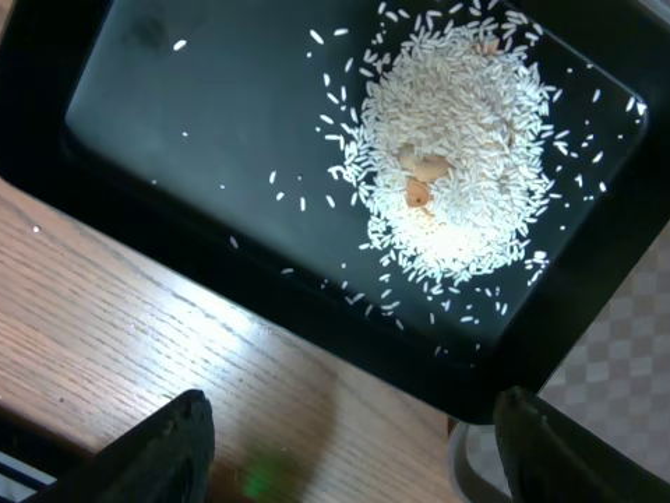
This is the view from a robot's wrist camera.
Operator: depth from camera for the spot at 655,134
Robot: 21.2 cm
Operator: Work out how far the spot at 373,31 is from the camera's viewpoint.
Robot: 20.7 cm
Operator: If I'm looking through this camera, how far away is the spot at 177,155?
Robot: 22.2 cm
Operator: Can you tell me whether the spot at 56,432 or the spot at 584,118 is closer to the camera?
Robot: the spot at 584,118
